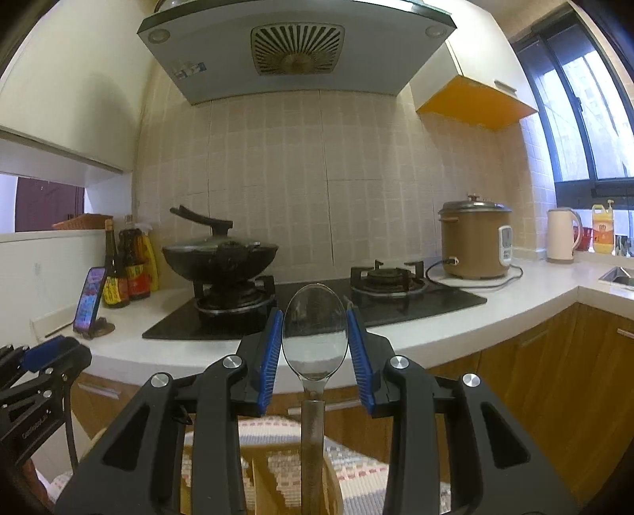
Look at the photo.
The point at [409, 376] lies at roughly 7 cm from the camera.
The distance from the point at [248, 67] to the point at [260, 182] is 45 cm.
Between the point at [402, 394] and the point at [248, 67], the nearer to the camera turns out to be the point at [402, 394].
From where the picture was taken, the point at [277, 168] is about 85 cm away.
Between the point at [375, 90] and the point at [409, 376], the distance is 109 cm.
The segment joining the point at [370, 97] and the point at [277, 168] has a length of 51 cm.
